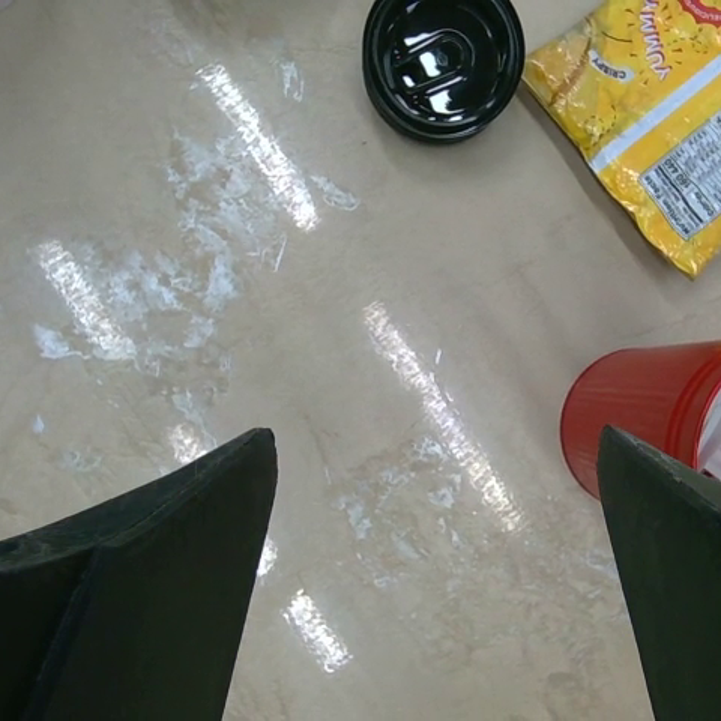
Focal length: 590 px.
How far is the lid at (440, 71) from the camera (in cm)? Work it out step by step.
Actual span ≈ 8.9 cm
Edge pixels: (364, 71), (521, 71)
Span in pixels = 521 - 364 = 157 px
Distance = focal length × actual span / span in pixels = 590 × 8.9 / 157 = 33.4 cm
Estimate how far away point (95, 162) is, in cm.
34.5
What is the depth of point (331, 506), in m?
0.36
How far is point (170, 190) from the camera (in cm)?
35.0
